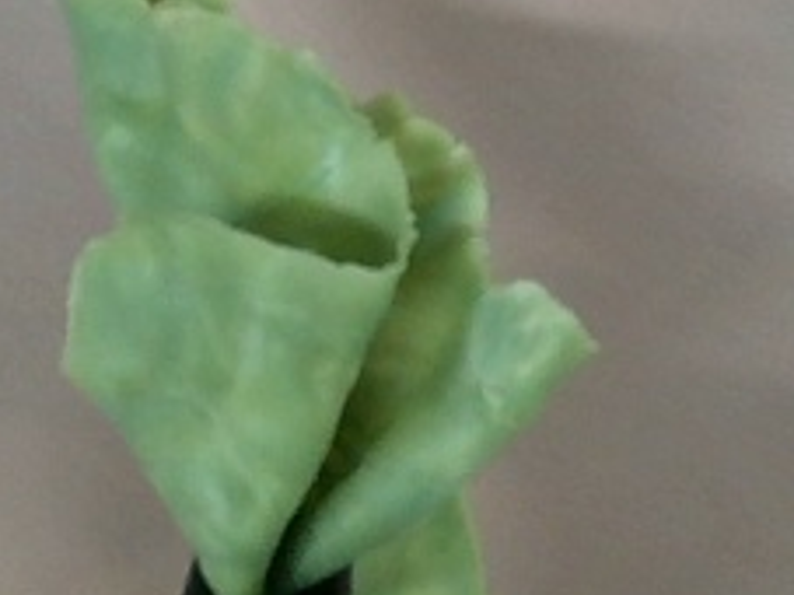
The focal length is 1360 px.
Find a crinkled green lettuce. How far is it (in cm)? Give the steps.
Location: (306, 355)
Opposite edges: (120, 425), (480, 183)
Span in the image = √((480 − 120)² + (425 − 183)²) = 434 px
Actual span ≈ 4.4 cm
Distance = focal length × actual span / span in the image = 1360 × 4.4 / 434 = 13.8 cm
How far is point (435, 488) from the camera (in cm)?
13.7
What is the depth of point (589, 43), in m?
0.221
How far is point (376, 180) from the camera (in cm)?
13.4
